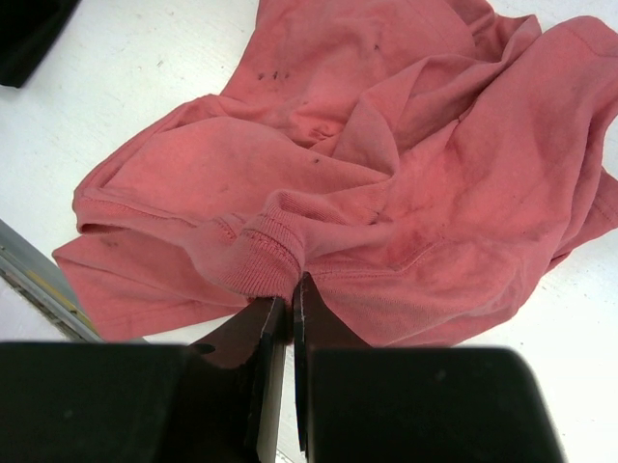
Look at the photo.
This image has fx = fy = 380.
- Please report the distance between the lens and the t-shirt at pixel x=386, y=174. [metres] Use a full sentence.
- In this image, the depth of the t-shirt at pixel x=386, y=174 is roughly 0.234 meters.
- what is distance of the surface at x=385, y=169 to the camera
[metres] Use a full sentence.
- In camera coordinates, the surface at x=385, y=169 has a depth of 0.234 meters.
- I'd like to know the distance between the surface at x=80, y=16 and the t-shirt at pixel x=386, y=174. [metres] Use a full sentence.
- Measured point to point, the surface at x=80, y=16 and the t-shirt at pixel x=386, y=174 are 0.322 meters apart.
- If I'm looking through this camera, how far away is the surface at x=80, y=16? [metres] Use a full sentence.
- The camera sees the surface at x=80, y=16 at a depth of 0.341 meters.
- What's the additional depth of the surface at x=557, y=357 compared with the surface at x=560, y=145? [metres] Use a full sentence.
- The depth of the surface at x=557, y=357 exceeds that of the surface at x=560, y=145 by 0.050 meters.
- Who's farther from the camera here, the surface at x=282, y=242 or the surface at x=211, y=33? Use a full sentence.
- Between the surface at x=211, y=33 and the surface at x=282, y=242, the one that lies farther from the camera is the surface at x=211, y=33.
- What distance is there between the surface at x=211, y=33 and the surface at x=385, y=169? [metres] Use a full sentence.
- Taking depth into account, the surface at x=211, y=33 and the surface at x=385, y=169 are 0.208 meters apart.
